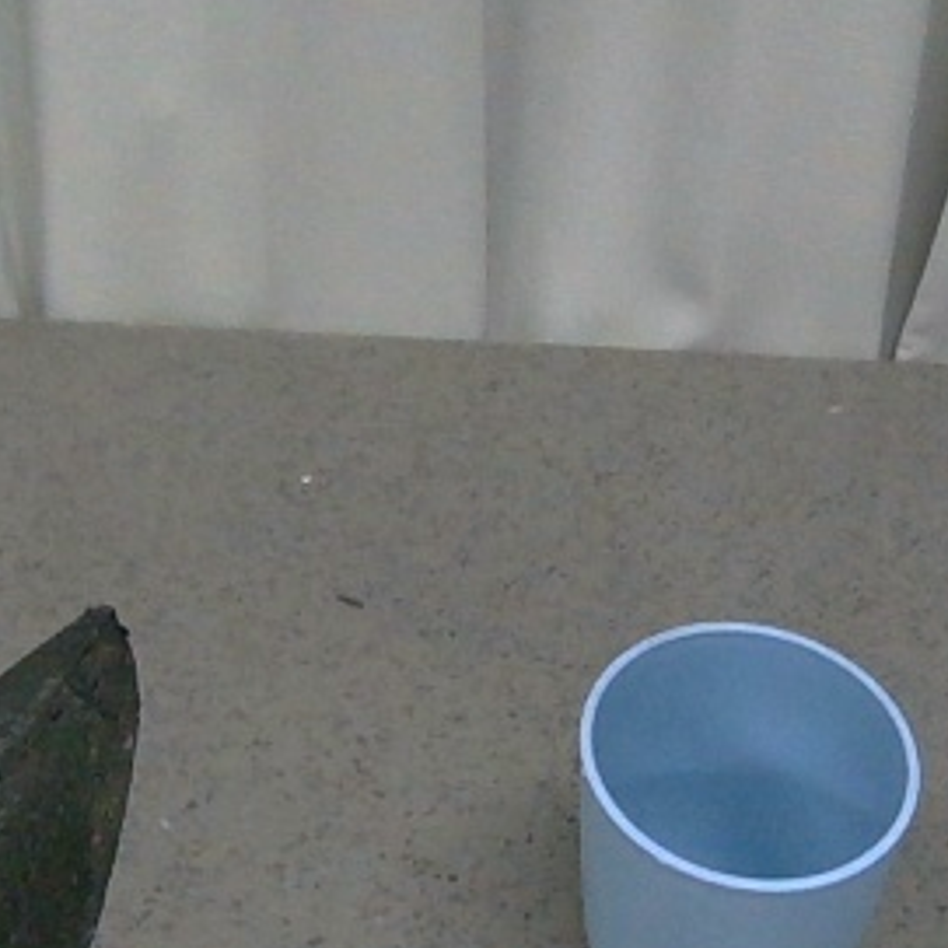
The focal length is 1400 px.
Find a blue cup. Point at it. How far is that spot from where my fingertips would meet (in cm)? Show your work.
Where the fingertips would meet: at (701, 700), depth ~ 10.2 cm
Blue cup: at (746, 760), depth ~ 37.1 cm
Ahead = object depth - fingertip depth = 37.1 - 10.2 = 26.9 cm
Right of the fingertips ~ 3.6 cm
Down from the fingertips ~ 7.3 cm
Distance = sqrt(ahead**2 + right**2 + down**2) = sqrt(26.9**2 + 3.6**2 + 7.3**2) = 28.1 cm
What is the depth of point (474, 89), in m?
0.59
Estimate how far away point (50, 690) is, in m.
0.09
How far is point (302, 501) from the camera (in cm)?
55.3
